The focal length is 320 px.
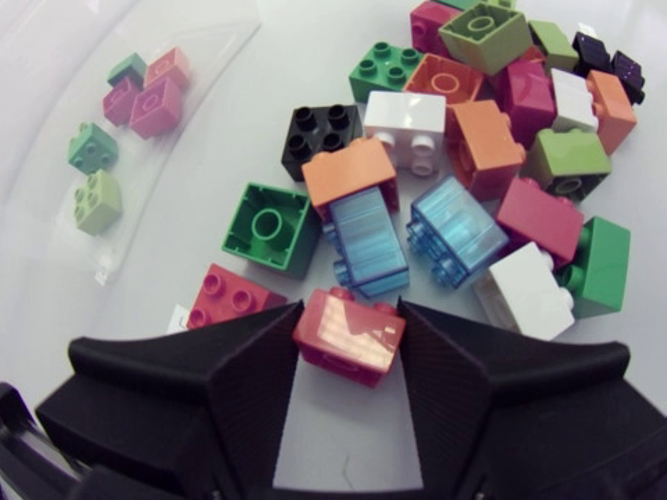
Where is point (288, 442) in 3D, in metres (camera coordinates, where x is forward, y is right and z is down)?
(0.119, -0.021, 0.085)

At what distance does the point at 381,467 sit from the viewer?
0.353ft

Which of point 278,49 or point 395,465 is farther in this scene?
point 278,49

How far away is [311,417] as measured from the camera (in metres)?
0.120

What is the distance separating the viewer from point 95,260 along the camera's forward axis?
0.488 ft

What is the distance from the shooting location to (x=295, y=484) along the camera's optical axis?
0.113m

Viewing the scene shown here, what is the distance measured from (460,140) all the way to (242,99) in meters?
0.139

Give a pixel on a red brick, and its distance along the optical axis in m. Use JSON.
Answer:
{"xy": [350, 335], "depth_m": 0.092}

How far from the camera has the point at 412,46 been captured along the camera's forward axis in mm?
162

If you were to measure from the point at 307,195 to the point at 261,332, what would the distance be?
66 mm

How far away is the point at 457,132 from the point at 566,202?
5.2cm

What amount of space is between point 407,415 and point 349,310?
0.057 m

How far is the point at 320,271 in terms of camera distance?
13.7 centimetres

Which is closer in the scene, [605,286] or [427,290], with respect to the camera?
[605,286]

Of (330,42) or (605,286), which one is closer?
(605,286)

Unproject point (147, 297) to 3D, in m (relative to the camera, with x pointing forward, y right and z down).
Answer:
(0.156, -0.105, 0.029)

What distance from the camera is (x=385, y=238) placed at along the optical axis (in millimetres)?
102

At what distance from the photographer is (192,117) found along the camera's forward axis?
7.37 inches
